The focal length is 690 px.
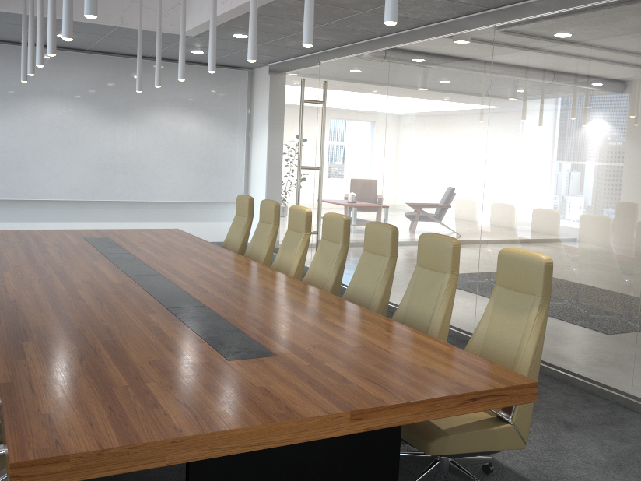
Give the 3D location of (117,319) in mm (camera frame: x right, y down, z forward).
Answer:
(-1212, 472, 4198)

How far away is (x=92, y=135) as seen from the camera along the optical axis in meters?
11.8

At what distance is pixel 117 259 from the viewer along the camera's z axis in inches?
252

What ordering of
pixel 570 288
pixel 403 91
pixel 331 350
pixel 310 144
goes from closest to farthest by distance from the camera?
pixel 331 350, pixel 570 288, pixel 403 91, pixel 310 144

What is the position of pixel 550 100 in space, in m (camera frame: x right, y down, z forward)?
(2.13, -1.30, 6.28)

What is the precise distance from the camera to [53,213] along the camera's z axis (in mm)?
11906

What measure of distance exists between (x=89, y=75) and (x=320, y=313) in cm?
871

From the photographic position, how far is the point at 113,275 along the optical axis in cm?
559

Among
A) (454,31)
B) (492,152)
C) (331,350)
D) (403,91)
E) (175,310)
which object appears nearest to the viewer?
(331,350)

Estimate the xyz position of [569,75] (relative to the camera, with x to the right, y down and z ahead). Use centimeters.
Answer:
(223, -148, 606)

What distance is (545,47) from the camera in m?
6.32

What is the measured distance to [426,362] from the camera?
3.57m

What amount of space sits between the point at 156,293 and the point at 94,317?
0.80 metres

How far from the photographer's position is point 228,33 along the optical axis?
9.27 metres

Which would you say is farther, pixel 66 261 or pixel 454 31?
pixel 454 31

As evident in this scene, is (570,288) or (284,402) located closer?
(284,402)

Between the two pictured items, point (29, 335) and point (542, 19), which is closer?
point (29, 335)

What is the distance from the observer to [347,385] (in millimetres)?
3158

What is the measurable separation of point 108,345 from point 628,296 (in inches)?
161

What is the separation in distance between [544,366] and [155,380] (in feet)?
14.3

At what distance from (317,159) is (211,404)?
7.97m

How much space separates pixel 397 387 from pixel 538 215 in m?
3.82

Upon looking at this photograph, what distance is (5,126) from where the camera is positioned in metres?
11.2
